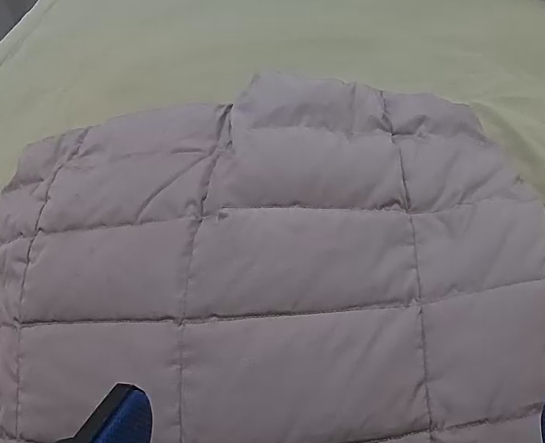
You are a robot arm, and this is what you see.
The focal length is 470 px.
From the viewpoint of this photo, the spot at pixel (216, 114) is 15.0 inches away.
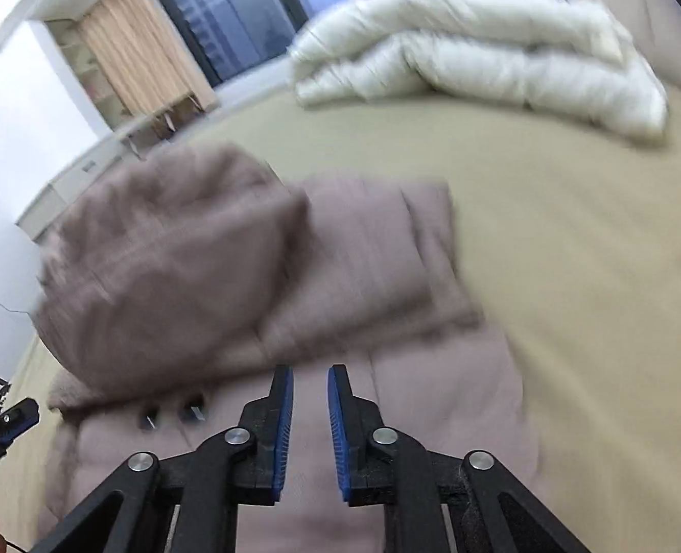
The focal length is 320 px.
From the viewpoint of this photo, the hood at (164, 269) is 7.9 inches away.
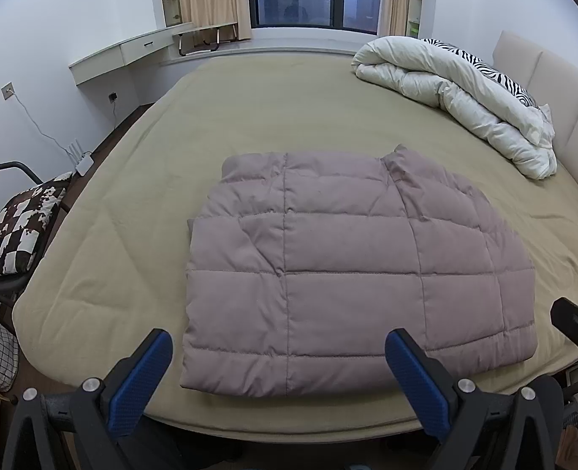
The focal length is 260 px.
From the viewpoint of this photo, the olive bed at (277, 101) is 29.2 inches away.
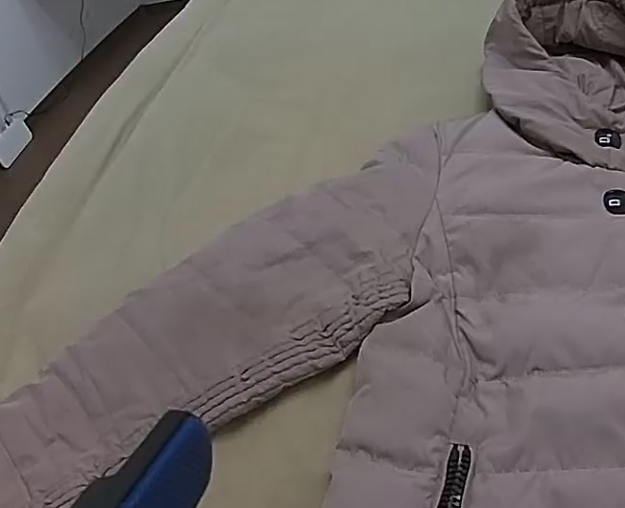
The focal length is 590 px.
From the viewpoint of this photo, the long mauve padded coat at (572, 347) is 13.8 inches away.
